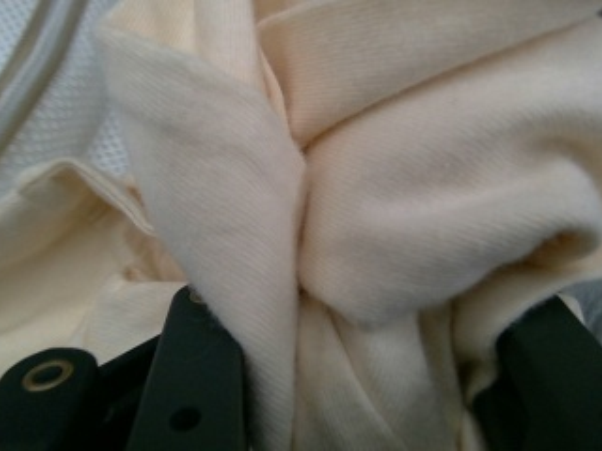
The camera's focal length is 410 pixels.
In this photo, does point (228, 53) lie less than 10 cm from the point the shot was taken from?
Yep.
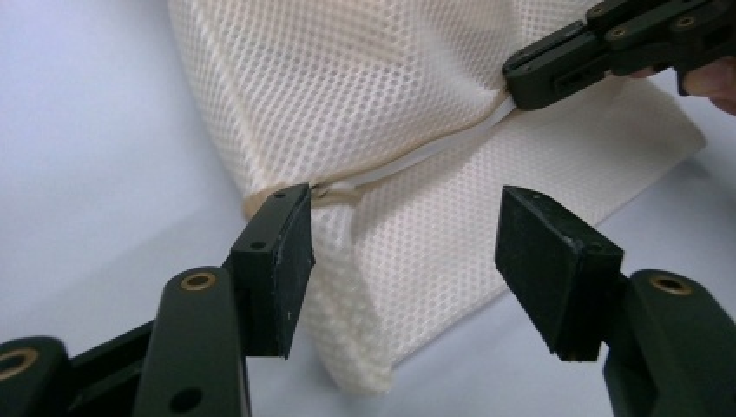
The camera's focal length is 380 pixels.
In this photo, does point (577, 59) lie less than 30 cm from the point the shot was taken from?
Yep.
